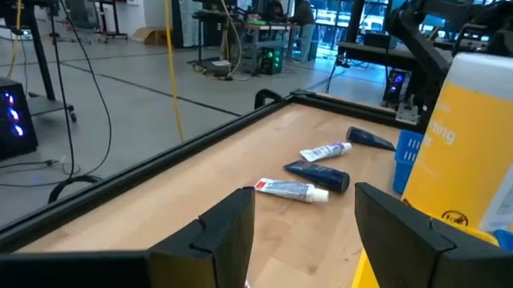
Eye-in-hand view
How far forward of the tool tip is the tubes @ (292,190), along the tool axis in centimeters?
Around 23.6 cm.
